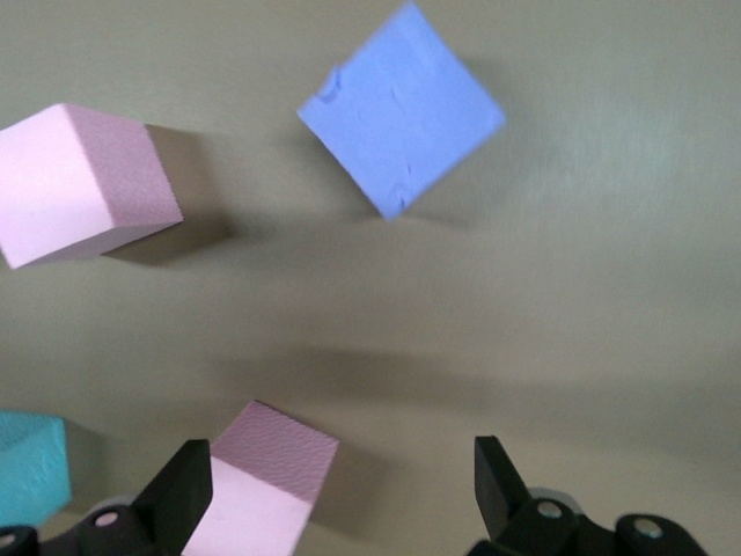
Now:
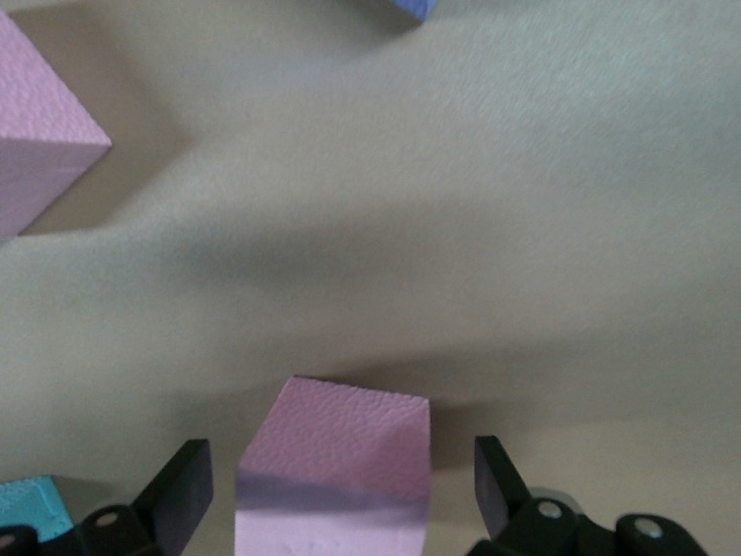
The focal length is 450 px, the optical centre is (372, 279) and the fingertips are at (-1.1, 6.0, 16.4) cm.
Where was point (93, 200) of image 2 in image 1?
[158, 249]
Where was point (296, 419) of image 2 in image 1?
[249, 432]
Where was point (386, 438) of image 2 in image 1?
[301, 460]
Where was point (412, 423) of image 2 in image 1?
[321, 455]
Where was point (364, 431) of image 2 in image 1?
[289, 451]
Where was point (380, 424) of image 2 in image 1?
[300, 449]
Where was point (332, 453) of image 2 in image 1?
[265, 460]
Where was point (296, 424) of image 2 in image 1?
[248, 435]
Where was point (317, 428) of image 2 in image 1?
[260, 441]
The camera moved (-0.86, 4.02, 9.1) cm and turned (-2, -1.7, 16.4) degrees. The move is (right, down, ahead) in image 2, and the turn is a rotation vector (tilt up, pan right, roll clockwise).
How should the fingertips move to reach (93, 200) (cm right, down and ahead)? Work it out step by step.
In image 1: (158, 249)
Lens distortion: small
Corrected for the turn = (158, 249) rotated by (2, 1.7, -16.4) degrees = (172, 293)
Parallax in y = 293 - 200 = 93 px
Pixels from centre = 293 - 279 = 14 px
Depth = (focal length * move down - pixels from centre * move ahead) / parallax = (450 * 4.02 - 14 * 9.1) / 93 = (1809 - 127.4) / 93 = 1681.6 / 93 = 18.1 cm
Right of the camera ≈ -11.4 cm
Down from the camera ≈ -3.2 cm
Offset = (right, down, depth) - fingertips = (-11.4, -3.2, 18.1) - (-1.1, 6.0, 16.4) = (-10.3, -9.2, 1.7) cm
Would closing now pinch that exact spot? no
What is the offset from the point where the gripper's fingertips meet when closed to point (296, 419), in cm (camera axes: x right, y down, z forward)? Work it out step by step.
In image 1: (249, 432)
Lens distortion: small
Corrected for the turn = (249, 432) rotated by (2, 1.7, -16.4) degrees = (309, 440)
Parallax in y = 440 - 419 = 21 px
Pixels from centre = 440 - 279 = 161 px
Depth = (focal length * move down - pixels from centre * move ahead) / parallax = (450 * 4.02 - 161 * 9.1) / 21 = (1809 - 1465.1) / 21 = 343.9 / 21 = 16.4 cm
Right of the camera = (x - centre x) * depth / focal length = (296 - 372) * 16.4 / 450 = -2.8 cm
Down from the camera = (y - centre y) * depth / focal length = (419 - 279) * 16.4 / 450 = 5.1 cm
Offset = (right, down, depth) - fingertips = (-2.8, 5.1, 16.4) - (-1.1, 6.0, 16.4) = (-1.7, -0.9, 0.0) cm
Would closing now pinch that exact spot? yes
